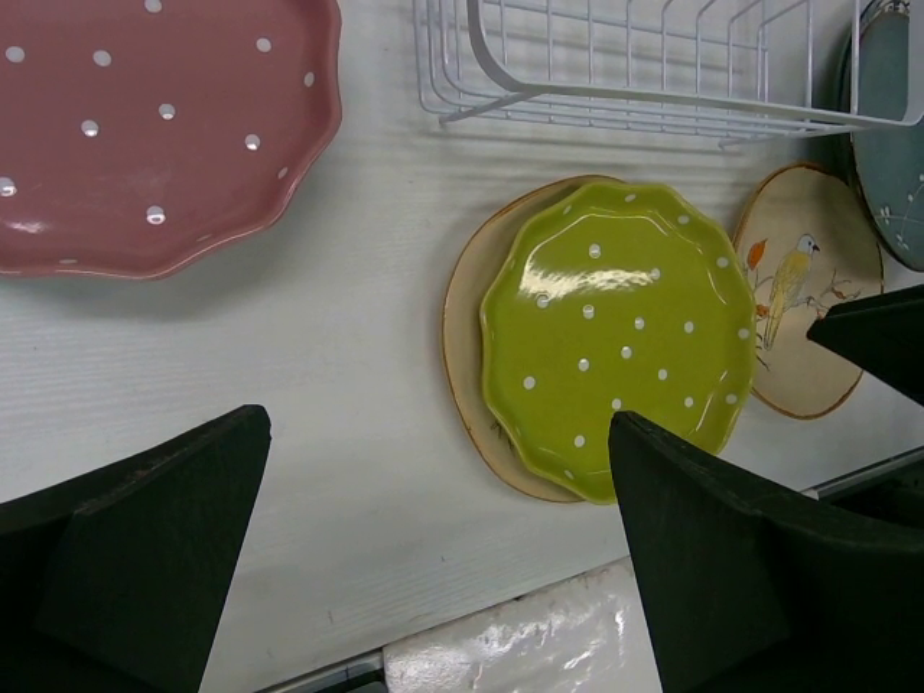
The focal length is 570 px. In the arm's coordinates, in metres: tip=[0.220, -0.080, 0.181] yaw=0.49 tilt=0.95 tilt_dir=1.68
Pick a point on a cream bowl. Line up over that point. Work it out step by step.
Cream bowl: pixel (471, 324)
Where the gripper would land: (301, 379)
Error right in the picture ≈ 0.088 m
Error up in the picture ≈ 0.030 m
Picture right, in the arm's axes = (cos(yaw), sin(yaw)) = (cos(0.49), sin(0.49)) = (0.882, 0.471)
Picture up, in the arm's axes = (-sin(yaw), cos(yaw)) = (-0.471, 0.882)
Move = error right * picture right + error up * picture up = 0.088 * (0.882, 0.471) + 0.030 * (-0.471, 0.882) = (0.063, 0.068) m
Target = tip + move = (0.220, -0.080) + (0.063, 0.068) = (0.283, -0.012) m
Distance to move = sqrt(0.063^2 + 0.068^2) = 0.093 m
Lined up to begin with (within 0.02 m)? 0.093 >= 0.02, so no
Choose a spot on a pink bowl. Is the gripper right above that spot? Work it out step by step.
Pink bowl: pixel (143, 132)
Where the gripper would land: (301, 379)
Error right in the picture ≈ -0.072 m
Error up in the picture ≈ 0.107 m
Picture right, in the arm's axes = (cos(yaw), sin(yaw)) = (cos(0.49), sin(0.49)) = (0.882, 0.471)
Picture up, in the arm's axes = (-sin(yaw), cos(yaw)) = (-0.471, 0.882)
Move = error right * picture right + error up * picture up = -0.072 * (0.882, 0.471) + 0.107 * (-0.471, 0.882) = (-0.114, 0.060) m
Target = tip + move = (0.220, -0.080) + (-0.114, 0.060) = (0.106, -0.020) m
Distance to move = sqrt((-0.114)^2 + 0.060^2) = 0.129 m
Lined up (within 0.02 m)? 0.129 >= 0.02, so no
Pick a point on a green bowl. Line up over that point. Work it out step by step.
Green bowl: pixel (621, 332)
Where the gripper would land: (301, 379)
Error right in the picture ≈ 0.189 m
Error up in the picture ≈ 0.026 m
Picture right, in the arm's axes = (cos(yaw), sin(yaw)) = (cos(0.49), sin(0.49)) = (0.882, 0.471)
Picture up, in the arm's axes = (-sin(yaw), cos(yaw)) = (-0.471, 0.882)
Move = error right * picture right + error up * picture up = 0.189 * (0.882, 0.471) + 0.026 * (-0.471, 0.882) = (0.154, 0.112) m
Target = tip + move = (0.220, -0.080) + (0.154, 0.112) = (0.374, 0.032) m
Distance to move = sqrt(0.154^2 + 0.112^2) = 0.190 m
Lined up to begin with (within 0.02 m)? 0.190 >= 0.02, so no
